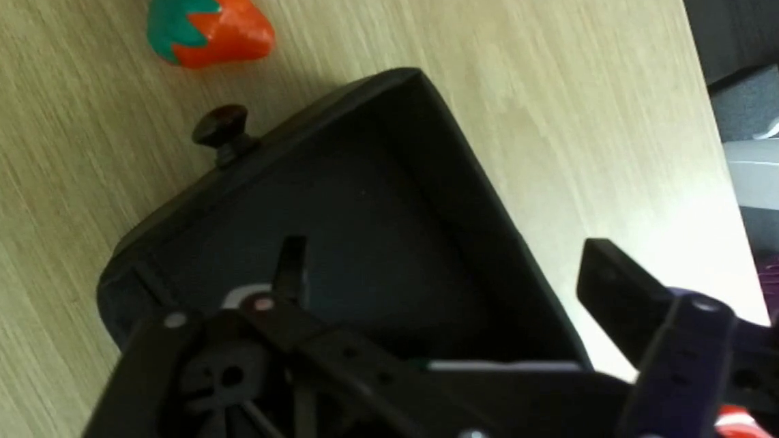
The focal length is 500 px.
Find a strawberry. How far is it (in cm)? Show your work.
Location: (210, 12)
Edges: (147, 16), (251, 0)
Size in pixels = √((251 - 147)² + (16 - 0)²) = 105 px
True size ≈ 3.9 cm
Depth = focal length · true size / size in pixels = 500 · 3.9 / 105 = 18.6 cm
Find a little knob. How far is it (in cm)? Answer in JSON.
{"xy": [221, 125], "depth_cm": 18.4}
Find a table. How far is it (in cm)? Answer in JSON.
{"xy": [54, 165], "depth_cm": 20.5}
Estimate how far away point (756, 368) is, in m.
0.112
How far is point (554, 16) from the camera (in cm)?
26.8
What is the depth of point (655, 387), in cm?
8.1
